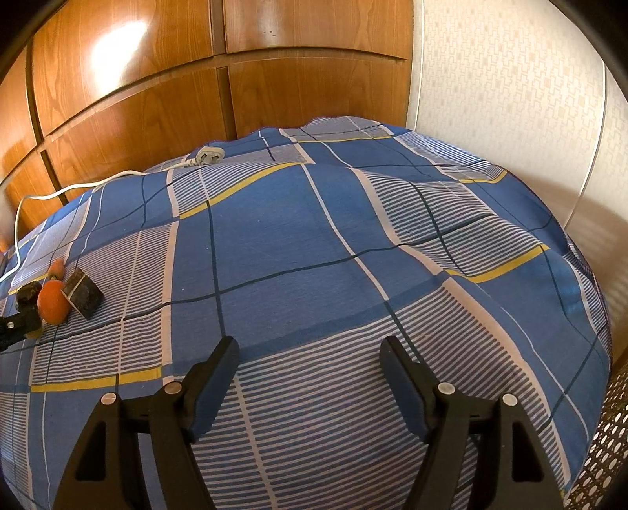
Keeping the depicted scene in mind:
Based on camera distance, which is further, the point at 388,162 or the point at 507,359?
the point at 388,162

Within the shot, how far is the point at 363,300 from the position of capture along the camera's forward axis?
14.1 cm

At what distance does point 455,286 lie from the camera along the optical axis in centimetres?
12.7

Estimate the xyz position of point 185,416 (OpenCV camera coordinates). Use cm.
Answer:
(-3.9, 4.5, 5.9)

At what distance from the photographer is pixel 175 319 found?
0.436 ft

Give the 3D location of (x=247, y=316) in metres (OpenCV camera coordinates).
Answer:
(-0.036, 0.024, 0.136)

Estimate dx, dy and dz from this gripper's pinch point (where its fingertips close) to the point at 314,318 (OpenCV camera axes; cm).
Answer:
(0.2, -1.1, 0.5)

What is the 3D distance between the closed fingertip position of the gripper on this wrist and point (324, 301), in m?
0.025

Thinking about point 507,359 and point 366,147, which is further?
point 366,147

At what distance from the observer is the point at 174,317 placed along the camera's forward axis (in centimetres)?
13.4

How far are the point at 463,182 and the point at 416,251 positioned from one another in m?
0.189

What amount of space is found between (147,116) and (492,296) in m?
0.513

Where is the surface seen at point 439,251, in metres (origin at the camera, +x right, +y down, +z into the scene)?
(0.103, -0.018, 0.170)

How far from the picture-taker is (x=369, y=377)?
109 mm

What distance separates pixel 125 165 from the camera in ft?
1.026

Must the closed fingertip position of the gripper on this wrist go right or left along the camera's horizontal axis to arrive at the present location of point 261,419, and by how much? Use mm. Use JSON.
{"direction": "left", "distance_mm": 23}

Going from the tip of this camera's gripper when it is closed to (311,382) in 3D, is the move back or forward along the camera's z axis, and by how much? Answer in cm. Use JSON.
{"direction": "back", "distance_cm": 2.0}

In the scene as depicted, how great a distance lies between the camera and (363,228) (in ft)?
0.608

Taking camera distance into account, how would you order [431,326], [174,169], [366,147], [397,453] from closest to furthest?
[397,453] → [431,326] → [174,169] → [366,147]

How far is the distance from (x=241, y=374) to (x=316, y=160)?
0.857ft

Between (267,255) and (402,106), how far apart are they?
1.667 feet

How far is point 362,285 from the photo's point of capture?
0.148 metres

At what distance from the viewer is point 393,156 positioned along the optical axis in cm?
29.3

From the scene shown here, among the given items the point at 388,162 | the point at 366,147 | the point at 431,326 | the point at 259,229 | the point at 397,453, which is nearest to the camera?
the point at 397,453

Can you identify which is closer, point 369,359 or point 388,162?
point 369,359

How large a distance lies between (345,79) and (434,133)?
21.8 cm

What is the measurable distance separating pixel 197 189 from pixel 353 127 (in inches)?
12.14
